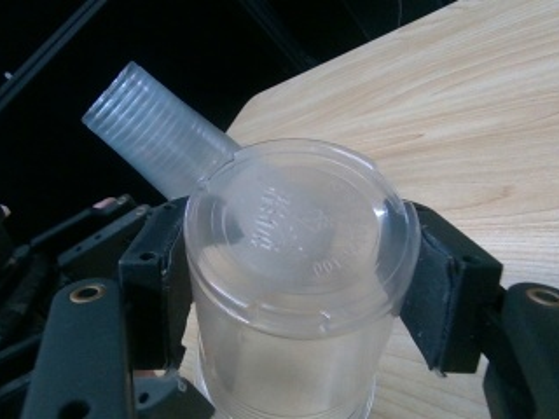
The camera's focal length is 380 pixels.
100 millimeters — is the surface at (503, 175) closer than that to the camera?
Nope

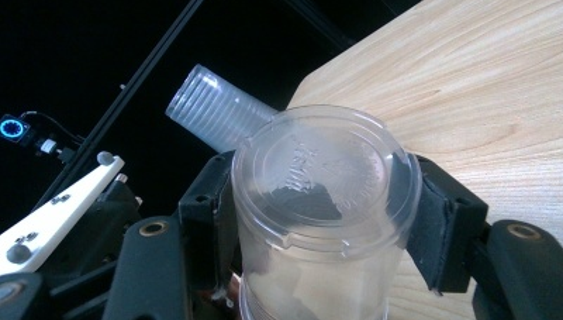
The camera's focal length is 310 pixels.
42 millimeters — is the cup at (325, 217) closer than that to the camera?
Nope

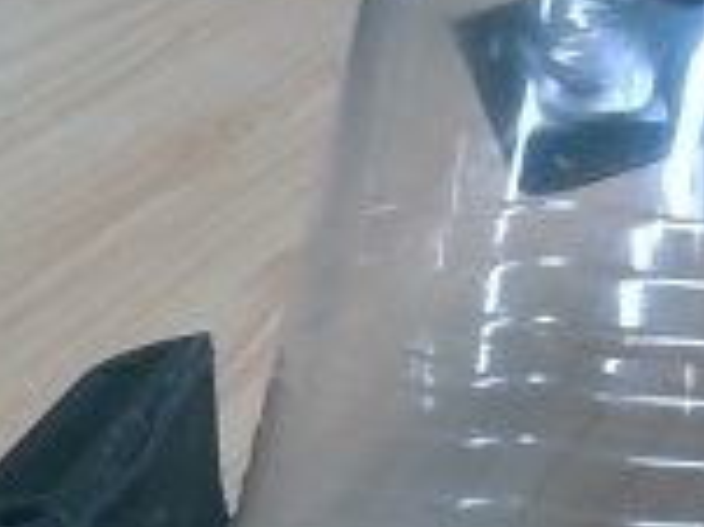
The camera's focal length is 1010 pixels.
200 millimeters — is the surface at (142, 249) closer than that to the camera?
Nope

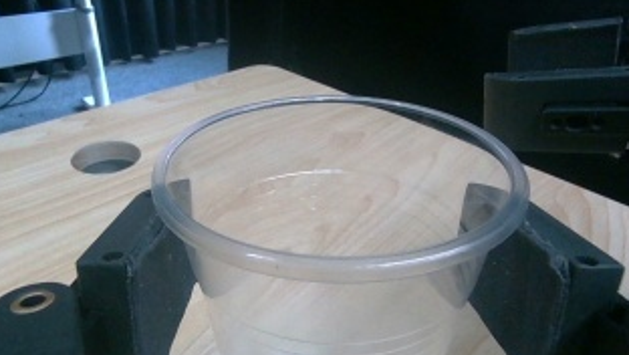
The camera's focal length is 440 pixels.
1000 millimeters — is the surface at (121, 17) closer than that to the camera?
Nope

